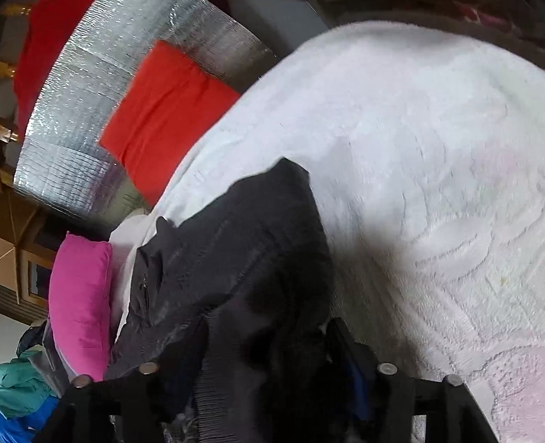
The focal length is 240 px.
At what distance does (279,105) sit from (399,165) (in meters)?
0.22

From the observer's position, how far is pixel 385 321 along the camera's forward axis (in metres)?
0.12

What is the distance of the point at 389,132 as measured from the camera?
0.572 feet

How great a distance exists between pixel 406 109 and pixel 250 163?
193mm

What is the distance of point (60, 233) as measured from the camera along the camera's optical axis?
758 mm

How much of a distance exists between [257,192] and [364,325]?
115 mm

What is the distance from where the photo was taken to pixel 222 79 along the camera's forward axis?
68.1 cm

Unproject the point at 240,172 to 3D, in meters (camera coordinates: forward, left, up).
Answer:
(0.303, 0.040, 0.063)

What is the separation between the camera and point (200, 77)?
54.0 cm

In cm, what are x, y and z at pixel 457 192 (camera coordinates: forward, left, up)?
(11.9, -11.5, 2.3)

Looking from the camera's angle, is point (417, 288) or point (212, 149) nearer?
point (417, 288)

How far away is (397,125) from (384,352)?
0.17m

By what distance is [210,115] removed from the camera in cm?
53.9

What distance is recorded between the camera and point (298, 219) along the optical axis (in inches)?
5.61

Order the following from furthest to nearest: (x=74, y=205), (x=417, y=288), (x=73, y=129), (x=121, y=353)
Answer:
(x=74, y=205) → (x=73, y=129) → (x=121, y=353) → (x=417, y=288)

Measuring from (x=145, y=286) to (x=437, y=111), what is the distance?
412mm

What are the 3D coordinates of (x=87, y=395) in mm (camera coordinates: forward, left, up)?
(45, 60, -53)

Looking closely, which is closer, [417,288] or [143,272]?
[417,288]

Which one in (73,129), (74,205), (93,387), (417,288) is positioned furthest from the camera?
(74,205)

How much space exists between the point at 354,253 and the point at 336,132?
12.5 cm

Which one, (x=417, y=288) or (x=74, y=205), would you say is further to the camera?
(x=74, y=205)

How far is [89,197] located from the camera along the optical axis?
78.5 centimetres

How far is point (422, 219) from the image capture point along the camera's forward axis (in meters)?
0.13
